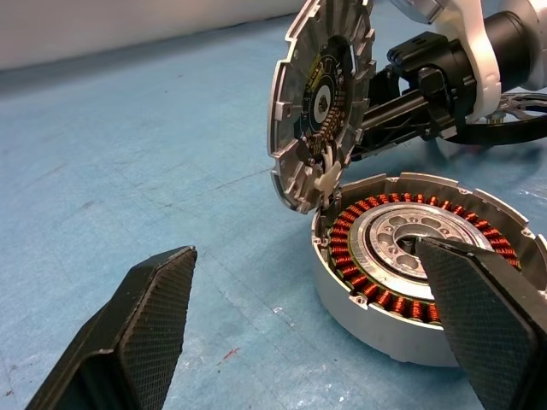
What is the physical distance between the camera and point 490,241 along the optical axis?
5.61 inches

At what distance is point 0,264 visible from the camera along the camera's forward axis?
0.172 meters

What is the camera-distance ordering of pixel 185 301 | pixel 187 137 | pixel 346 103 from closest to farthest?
pixel 185 301
pixel 346 103
pixel 187 137

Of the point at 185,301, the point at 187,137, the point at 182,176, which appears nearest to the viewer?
the point at 185,301

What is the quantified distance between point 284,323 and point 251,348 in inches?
0.69

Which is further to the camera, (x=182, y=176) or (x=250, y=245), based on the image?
(x=182, y=176)

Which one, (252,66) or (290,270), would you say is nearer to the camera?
(290,270)

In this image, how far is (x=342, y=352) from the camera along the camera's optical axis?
0.440 feet

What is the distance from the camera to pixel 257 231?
0.607 ft

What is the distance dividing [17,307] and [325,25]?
176 millimetres

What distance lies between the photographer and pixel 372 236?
0.145m

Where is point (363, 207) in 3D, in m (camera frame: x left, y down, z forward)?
(-0.045, -0.003, 0.164)

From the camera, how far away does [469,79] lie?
169 millimetres

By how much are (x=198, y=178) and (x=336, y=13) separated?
139mm

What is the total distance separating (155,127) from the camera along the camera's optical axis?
27.8 centimetres

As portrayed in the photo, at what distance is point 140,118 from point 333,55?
0.709ft

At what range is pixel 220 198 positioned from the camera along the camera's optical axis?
207 mm

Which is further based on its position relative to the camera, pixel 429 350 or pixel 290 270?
pixel 290 270

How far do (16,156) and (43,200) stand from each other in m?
0.071

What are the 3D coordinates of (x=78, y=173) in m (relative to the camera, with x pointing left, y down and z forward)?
(0.135, -0.028, 0.231)

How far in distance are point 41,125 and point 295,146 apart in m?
0.275

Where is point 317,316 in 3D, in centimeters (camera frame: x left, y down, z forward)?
(-2.0, 4.5, 14.7)

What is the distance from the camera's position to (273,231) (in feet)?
0.606
